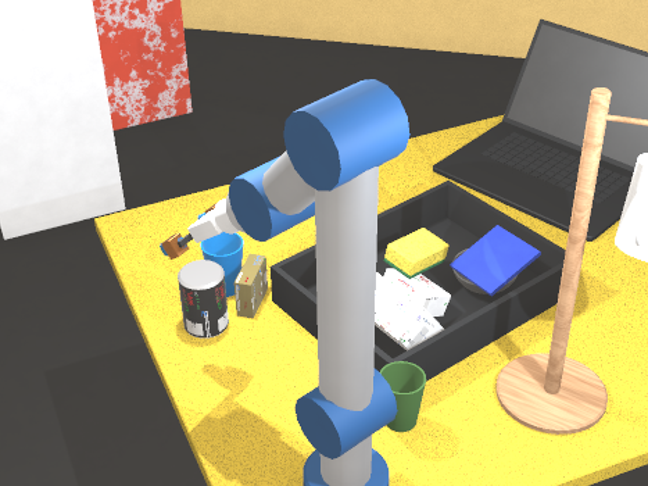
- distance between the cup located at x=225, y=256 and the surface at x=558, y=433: 1.9 feet
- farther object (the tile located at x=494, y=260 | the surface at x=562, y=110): the surface at x=562, y=110
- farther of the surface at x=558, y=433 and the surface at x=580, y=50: the surface at x=580, y=50
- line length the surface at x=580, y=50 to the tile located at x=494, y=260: 2.0 feet
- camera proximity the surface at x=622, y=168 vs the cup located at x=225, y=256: the cup located at x=225, y=256
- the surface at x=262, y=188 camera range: 4.1 feet
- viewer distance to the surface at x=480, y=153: 6.7 feet
